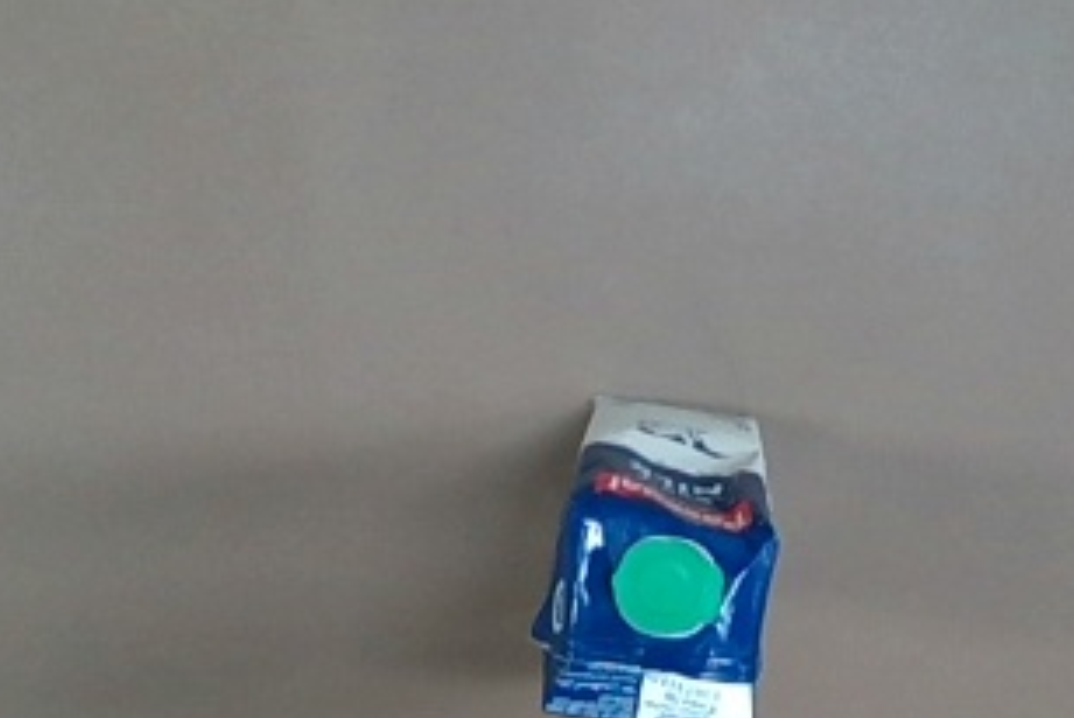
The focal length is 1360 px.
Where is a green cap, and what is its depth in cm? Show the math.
Location: (666, 586)
Edges: (613, 586), (725, 586)
Size in the image = 725 - 613 = 112 px
Physical size ≈ 3.5 cm
Distance = focal length × physical size / size in the image = 1360 × 3.5 / 112 = 42.5 cm
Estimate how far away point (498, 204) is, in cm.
60.6
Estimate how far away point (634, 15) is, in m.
0.591
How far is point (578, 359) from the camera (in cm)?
62.0
